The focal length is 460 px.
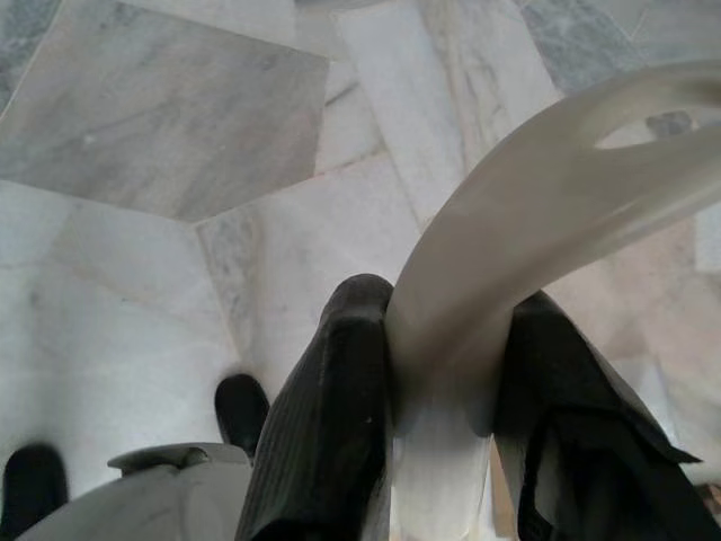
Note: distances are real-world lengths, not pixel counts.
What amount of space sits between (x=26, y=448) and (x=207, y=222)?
374 millimetres

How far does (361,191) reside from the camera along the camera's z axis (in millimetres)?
705

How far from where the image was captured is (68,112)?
0.660 meters

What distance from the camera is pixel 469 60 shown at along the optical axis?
0.776m

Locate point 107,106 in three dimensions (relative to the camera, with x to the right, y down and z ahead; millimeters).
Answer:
(-377, -235, 668)

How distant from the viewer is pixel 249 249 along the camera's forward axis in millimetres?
663

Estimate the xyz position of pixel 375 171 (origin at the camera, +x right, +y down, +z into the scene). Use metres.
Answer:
(0.022, -0.147, 0.714)

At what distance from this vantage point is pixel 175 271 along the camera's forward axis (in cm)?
64.4

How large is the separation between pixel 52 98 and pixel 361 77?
462 mm

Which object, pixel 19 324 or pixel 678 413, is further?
pixel 678 413

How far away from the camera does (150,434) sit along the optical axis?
0.608 metres

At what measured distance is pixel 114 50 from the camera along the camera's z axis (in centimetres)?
68.3

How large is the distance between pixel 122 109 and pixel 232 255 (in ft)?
0.900

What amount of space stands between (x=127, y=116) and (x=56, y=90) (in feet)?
0.352

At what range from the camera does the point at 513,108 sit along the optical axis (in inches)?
30.50

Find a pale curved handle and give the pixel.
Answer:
[530,214]

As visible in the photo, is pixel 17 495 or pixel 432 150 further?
pixel 432 150

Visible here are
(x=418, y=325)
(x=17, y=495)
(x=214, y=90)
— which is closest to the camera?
(x=418, y=325)
